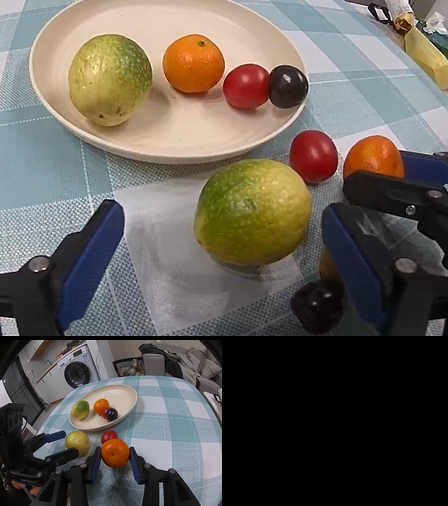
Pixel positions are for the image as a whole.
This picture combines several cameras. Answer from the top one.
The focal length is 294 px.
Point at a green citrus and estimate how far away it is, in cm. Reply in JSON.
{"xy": [110, 79], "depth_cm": 13.3}
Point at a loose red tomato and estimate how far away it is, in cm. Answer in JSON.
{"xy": [312, 156], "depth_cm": 15.9}
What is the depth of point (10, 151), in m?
0.14
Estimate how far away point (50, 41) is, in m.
0.18
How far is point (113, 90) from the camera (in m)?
0.14
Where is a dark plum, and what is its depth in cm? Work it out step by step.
Location: (289, 87)
Edge pixels: (288, 65), (288, 108)
Apparent span = 108 - 65 = 43 px
True span ~ 2.6 cm
Distance from the camera = focal length * true span / apparent span = 294 * 2.6 / 43 = 17.8 cm
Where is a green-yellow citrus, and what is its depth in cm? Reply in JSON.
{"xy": [253, 212], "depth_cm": 10.4}
